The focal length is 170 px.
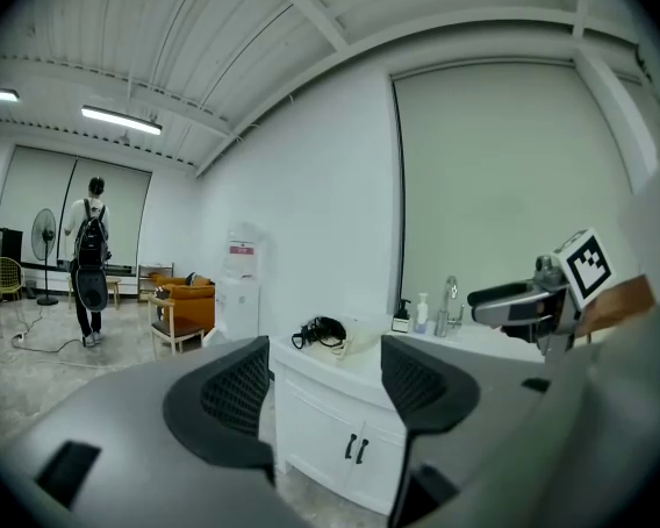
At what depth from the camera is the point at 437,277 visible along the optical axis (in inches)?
32.83

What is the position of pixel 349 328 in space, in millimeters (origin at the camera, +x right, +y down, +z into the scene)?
(64, 216, 570)

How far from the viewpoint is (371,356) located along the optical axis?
60.4 cm

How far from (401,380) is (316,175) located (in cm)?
127.6

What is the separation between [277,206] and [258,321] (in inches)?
40.05

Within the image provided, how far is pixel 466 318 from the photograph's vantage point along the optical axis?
28.56 inches

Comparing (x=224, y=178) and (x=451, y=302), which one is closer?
(x=451, y=302)

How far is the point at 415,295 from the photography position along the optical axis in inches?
35.32

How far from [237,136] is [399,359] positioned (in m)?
2.985

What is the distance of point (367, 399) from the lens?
0.353 m

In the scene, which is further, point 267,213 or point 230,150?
point 230,150

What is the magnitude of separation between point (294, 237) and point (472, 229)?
3.608ft

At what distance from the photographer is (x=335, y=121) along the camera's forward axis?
3.508 ft

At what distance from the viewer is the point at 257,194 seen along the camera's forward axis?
5.282 ft

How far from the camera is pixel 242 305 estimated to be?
1.336 meters

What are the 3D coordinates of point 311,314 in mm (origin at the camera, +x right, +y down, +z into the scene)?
(-116, 329, 1117)

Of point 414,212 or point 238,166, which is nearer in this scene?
point 414,212

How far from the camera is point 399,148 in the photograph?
0.940 m

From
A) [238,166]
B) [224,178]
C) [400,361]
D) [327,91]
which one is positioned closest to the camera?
[400,361]

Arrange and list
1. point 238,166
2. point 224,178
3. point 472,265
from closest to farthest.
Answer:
point 472,265
point 238,166
point 224,178

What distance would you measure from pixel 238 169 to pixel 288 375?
2.424m

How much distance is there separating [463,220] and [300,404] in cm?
107.2

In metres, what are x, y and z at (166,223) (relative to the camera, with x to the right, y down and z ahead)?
(-3.458, -0.791, 2.860)
